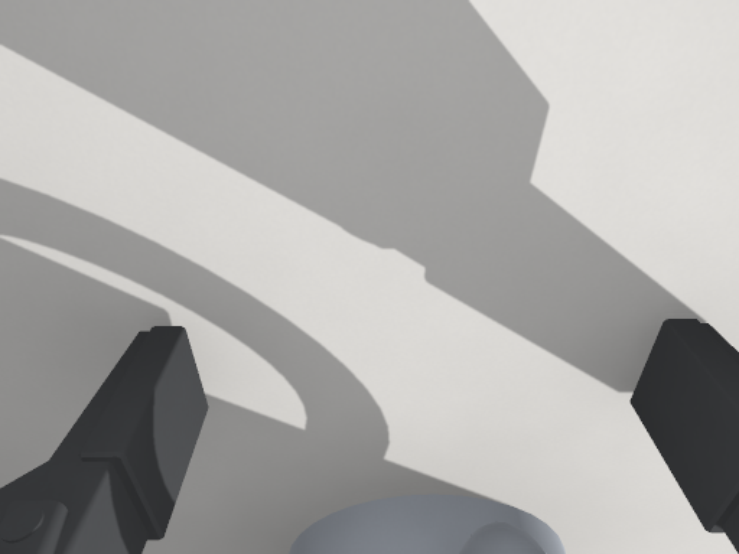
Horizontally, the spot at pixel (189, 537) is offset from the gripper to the left.
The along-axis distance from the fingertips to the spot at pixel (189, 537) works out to five millimetres.
